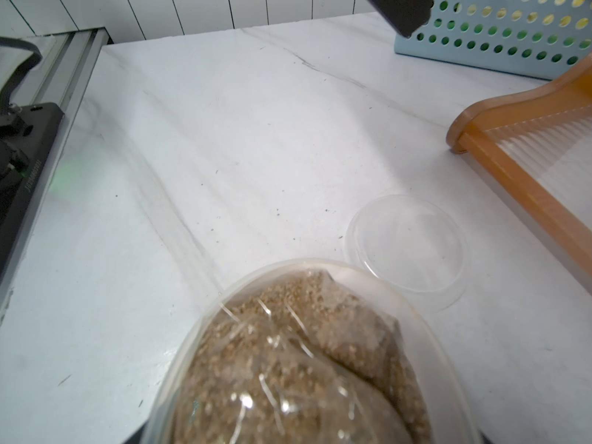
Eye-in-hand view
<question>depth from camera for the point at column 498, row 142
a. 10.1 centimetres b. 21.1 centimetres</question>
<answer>b</answer>
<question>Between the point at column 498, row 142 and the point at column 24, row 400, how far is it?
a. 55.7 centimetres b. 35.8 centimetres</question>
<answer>b</answer>
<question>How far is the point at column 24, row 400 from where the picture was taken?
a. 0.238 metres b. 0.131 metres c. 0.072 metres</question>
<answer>b</answer>
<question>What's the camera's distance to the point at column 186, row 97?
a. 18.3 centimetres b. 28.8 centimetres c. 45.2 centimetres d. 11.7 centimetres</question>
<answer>b</answer>
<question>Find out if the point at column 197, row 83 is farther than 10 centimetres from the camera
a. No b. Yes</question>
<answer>b</answer>
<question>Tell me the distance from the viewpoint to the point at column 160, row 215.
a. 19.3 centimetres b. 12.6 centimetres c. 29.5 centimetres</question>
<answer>a</answer>
